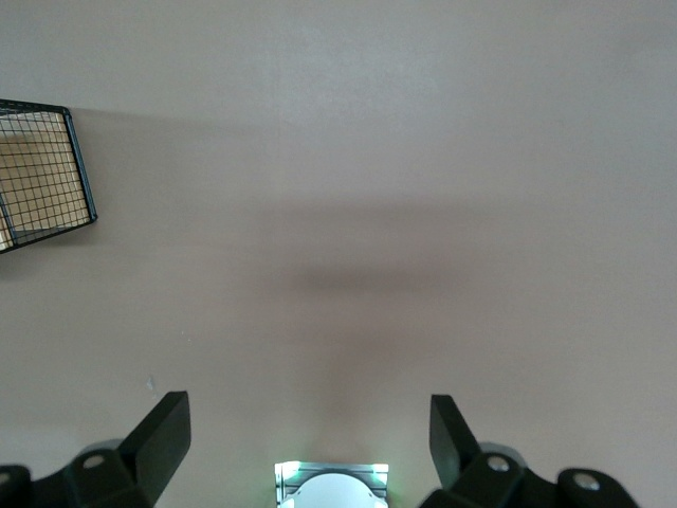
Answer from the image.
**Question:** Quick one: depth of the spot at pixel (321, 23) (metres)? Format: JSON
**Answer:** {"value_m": 0.506}

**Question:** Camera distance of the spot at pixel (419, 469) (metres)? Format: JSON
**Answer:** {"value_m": 0.704}

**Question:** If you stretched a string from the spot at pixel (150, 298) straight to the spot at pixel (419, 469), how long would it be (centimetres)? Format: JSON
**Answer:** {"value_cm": 53.0}

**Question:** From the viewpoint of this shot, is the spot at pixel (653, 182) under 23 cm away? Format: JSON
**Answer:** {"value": false}

